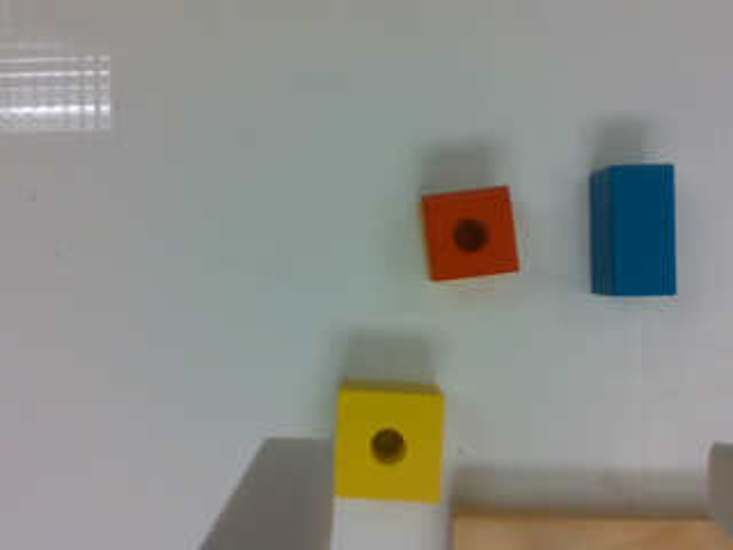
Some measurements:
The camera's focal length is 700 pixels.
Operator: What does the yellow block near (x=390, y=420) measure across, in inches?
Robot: ~1.9 inches
